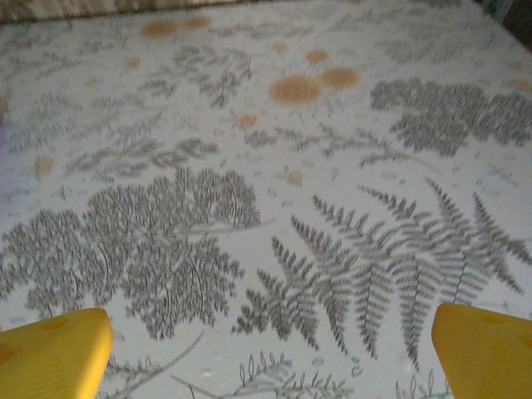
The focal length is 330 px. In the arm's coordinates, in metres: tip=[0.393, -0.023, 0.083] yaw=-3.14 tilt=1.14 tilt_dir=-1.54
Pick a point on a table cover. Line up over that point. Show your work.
Table cover: pixel (274, 208)
Going straight down, the gripper lands at: (279, 372)
Offset right in the image ≈ 0.000 m
Offset up in the image ≈ 0.089 m
Image right, in the arm's axes = (cos(yaw), sin(yaw)) = (cos(-3.14), sin(-3.14)) = (-1.000, -0.002)
Image up, in the arm's axes = (-sin(yaw), cos(yaw)) = (0.002, -1.000)
Move = offset right × image right + offset up × image up = 0.000 × (-1.000, -0.002) + 0.089 × (0.002, -1.000) = (0.000, -0.089) m
Goal = tip + move = (0.393, -0.023) + (0.000, -0.089) = (0.393, -0.112) m
Distance to move = √(0.000² + (-0.089)²) = 0.089 m
Lined up already (within 0.02 m)? 0.089 ≥ 0.02, so no
